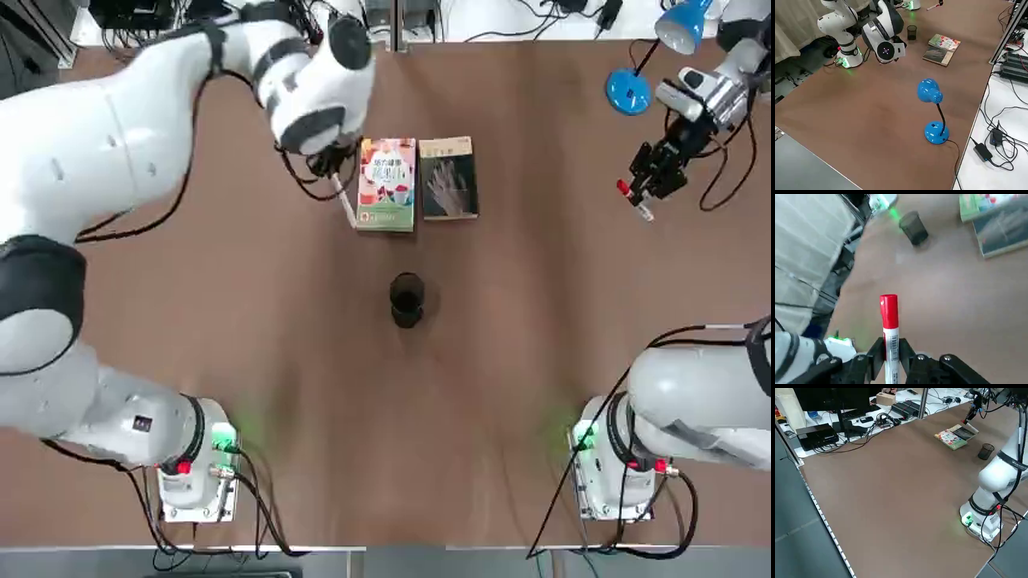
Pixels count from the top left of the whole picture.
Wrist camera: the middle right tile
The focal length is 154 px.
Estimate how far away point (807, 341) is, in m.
0.403
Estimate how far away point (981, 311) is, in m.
0.367
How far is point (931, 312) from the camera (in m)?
0.441
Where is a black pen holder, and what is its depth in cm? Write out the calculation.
Position in the image: (913, 229)
Opposite edges: (905, 234), (921, 222)
Size in the image = sqrt((921 - 905)^2 + (234 - 222)^2) = 20 px
Real size ≈ 7.8 cm
Distance from the camera = focal length * real size / size in the image = 154 * 7.8 / 20 = 60.1 cm
